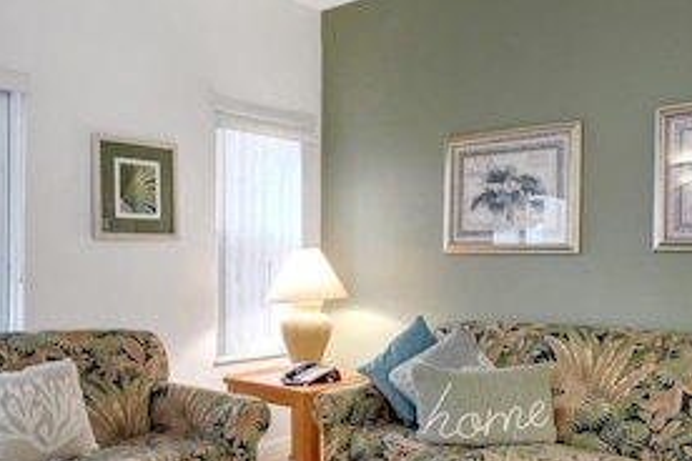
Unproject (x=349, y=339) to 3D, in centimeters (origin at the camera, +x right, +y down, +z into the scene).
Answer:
(4, 66, 418)

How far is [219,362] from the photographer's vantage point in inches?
153

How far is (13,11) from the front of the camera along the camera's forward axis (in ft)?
10.4

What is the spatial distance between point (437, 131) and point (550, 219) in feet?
2.83

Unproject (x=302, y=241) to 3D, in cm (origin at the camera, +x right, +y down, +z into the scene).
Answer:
(-25, 7, 437)

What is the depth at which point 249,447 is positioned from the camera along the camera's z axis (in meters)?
2.74

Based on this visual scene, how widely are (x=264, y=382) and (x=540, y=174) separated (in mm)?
1714

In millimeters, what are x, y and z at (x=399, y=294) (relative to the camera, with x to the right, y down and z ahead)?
(328, 371, 3960)

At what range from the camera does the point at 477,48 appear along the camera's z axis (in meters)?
3.66

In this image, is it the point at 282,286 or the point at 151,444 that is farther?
the point at 282,286

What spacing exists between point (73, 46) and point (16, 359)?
4.87 ft

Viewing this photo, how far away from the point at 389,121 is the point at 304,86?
25.8 inches

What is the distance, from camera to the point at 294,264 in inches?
153

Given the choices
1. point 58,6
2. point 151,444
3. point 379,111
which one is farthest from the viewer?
point 379,111

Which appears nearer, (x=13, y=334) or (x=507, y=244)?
(x=13, y=334)

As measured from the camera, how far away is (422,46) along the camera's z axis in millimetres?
3913

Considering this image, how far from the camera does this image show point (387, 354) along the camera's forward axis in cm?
320

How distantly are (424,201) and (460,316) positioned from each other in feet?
2.23

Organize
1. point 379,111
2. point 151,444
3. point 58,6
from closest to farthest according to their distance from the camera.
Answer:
point 151,444 < point 58,6 < point 379,111

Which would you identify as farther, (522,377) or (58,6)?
(58,6)

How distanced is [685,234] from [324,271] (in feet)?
6.20

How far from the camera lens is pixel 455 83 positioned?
3759 mm

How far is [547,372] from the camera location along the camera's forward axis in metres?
2.81
